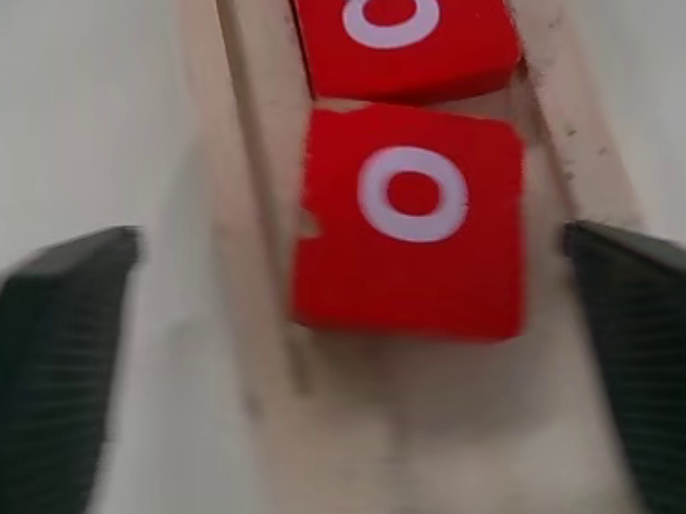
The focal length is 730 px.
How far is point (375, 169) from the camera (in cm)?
9.7
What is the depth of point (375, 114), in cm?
10.0
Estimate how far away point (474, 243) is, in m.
0.093
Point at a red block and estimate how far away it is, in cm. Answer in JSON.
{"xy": [411, 245], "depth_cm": 9.4}
